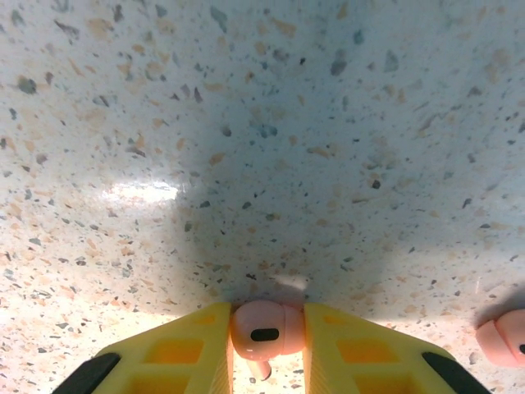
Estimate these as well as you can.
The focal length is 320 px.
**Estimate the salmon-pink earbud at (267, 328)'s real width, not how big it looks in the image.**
0.019 m.

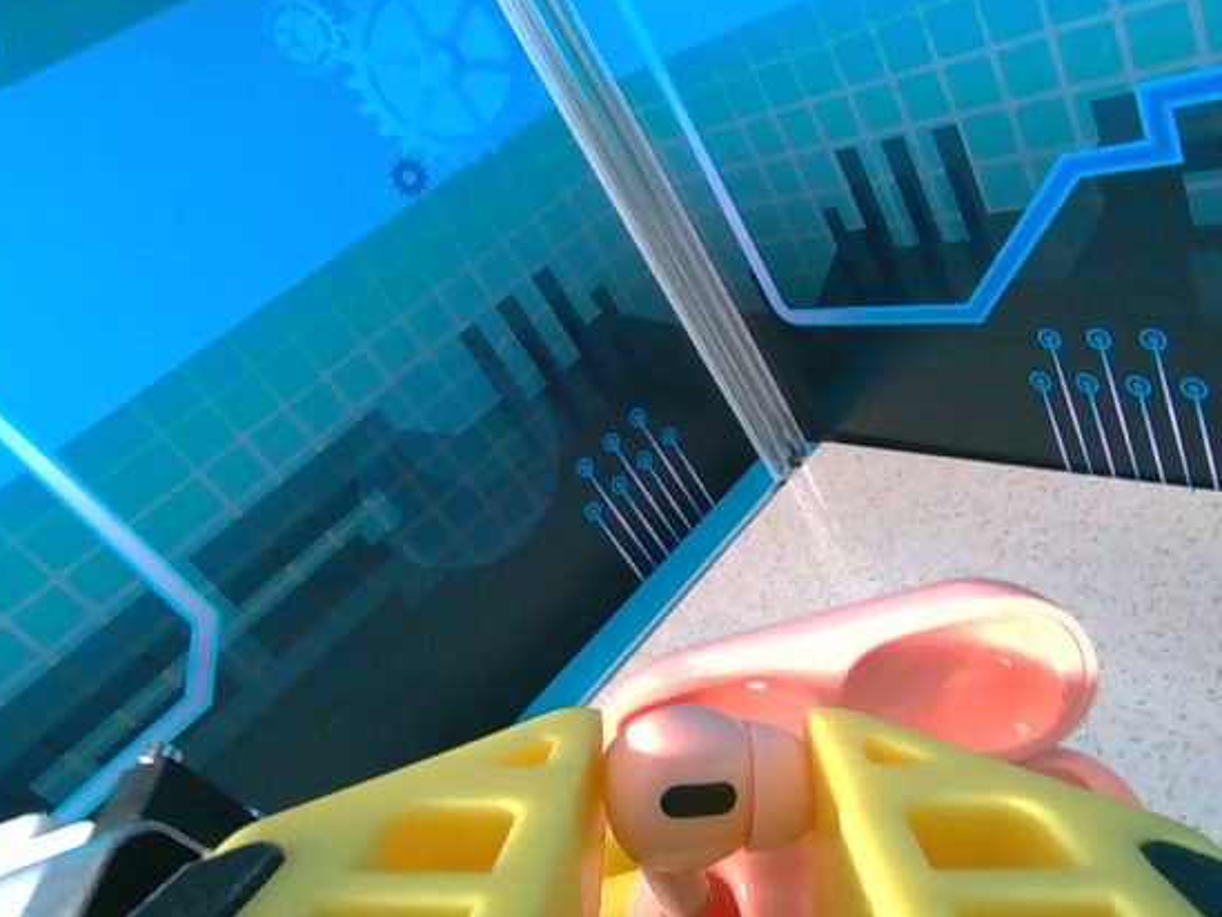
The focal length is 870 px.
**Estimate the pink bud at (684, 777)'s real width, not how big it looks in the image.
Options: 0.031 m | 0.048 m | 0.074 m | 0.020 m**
0.020 m

